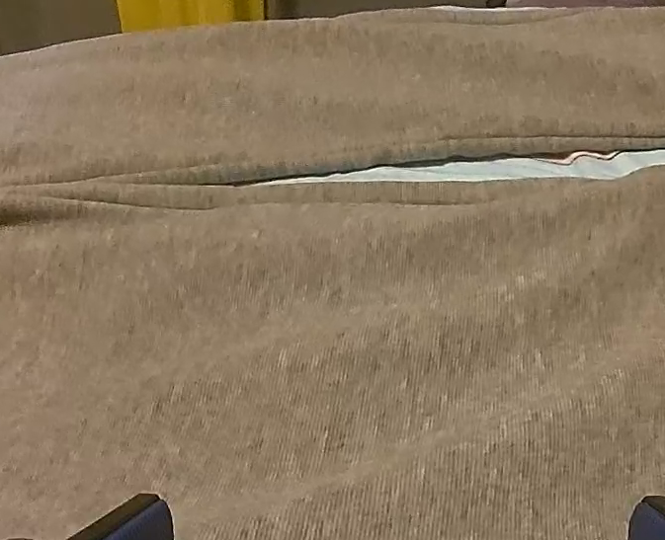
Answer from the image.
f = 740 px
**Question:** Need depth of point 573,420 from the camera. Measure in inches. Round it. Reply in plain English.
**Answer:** From where the picture was taken, point 573,420 is about 9 in away.

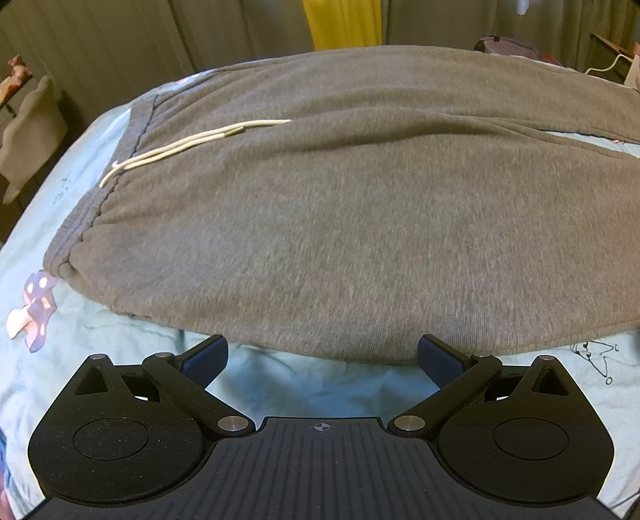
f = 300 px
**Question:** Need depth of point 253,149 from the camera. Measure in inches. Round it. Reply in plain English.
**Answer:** From where the picture was taken, point 253,149 is about 10 in away.

